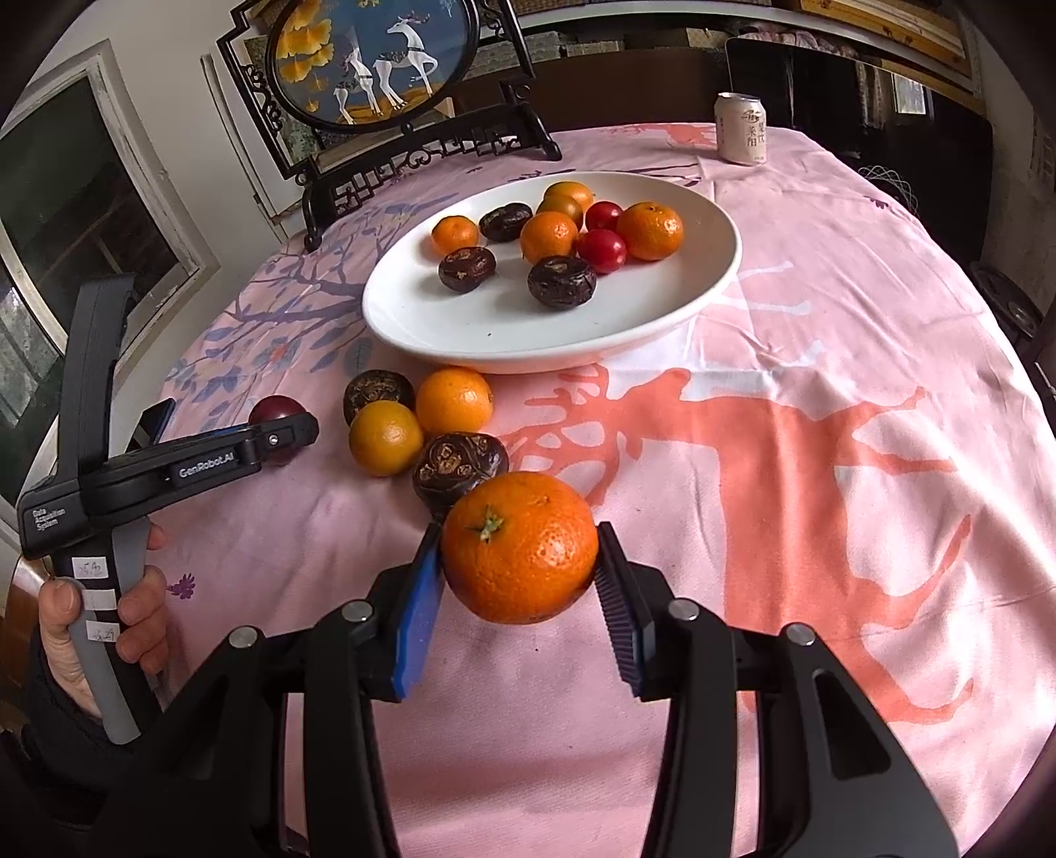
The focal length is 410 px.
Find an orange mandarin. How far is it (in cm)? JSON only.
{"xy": [519, 548], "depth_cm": 9.8}
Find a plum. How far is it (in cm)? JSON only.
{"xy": [274, 410], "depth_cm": 20.6}
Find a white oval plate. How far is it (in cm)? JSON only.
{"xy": [461, 329], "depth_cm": 24.6}
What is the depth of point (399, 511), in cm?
18.3
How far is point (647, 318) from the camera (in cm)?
21.2
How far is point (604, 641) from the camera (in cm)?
12.8
